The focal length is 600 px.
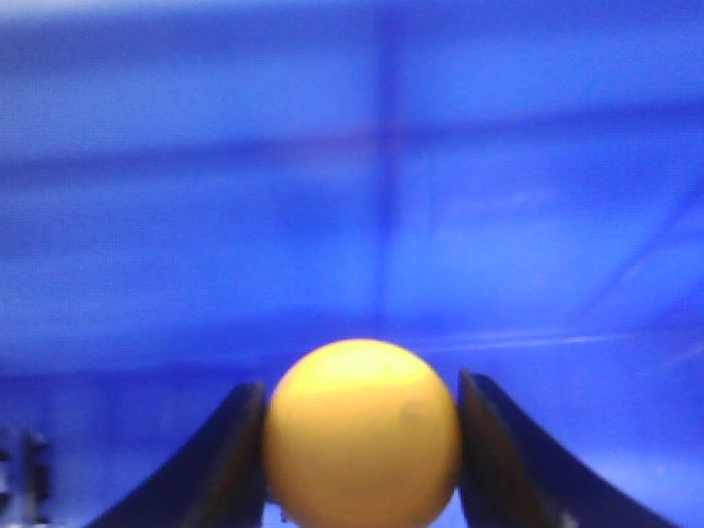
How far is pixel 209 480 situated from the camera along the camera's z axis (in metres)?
0.081

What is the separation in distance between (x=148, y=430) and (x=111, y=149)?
12.5 cm

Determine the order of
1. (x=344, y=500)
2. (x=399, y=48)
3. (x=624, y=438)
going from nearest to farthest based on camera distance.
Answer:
(x=399, y=48), (x=344, y=500), (x=624, y=438)

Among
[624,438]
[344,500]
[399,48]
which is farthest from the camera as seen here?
[624,438]

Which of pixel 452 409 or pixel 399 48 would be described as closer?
pixel 399 48

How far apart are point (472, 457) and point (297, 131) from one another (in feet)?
0.203

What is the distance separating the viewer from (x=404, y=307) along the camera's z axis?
6.22 inches

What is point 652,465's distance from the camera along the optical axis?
0.183 meters

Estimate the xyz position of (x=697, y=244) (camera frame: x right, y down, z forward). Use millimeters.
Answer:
(77, -4, 135)

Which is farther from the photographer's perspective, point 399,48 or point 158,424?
point 158,424

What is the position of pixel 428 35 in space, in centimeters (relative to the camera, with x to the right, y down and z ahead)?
(1.0, -2.9, 7.6)

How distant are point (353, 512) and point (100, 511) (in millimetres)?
117

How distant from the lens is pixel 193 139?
0.090m

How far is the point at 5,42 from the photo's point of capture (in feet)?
0.236

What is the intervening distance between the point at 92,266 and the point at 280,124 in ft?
0.194

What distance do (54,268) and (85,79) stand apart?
0.058 m

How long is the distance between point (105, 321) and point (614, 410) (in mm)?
152

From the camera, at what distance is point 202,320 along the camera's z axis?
0.513ft

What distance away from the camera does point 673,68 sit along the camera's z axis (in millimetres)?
85

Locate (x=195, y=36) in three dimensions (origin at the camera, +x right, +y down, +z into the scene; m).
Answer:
(-0.019, -0.027, 0.073)

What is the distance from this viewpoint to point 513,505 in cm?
8.2

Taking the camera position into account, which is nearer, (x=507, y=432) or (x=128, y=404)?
(x=507, y=432)

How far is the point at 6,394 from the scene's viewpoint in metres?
0.193
